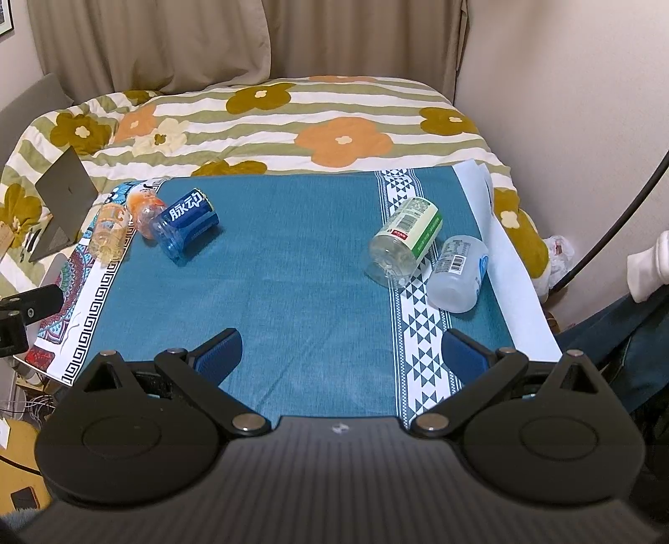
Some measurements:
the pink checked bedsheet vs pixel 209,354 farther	Can't see any pink checked bedsheet.
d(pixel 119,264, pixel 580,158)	105.1 cm.
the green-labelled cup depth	33.6 cm.
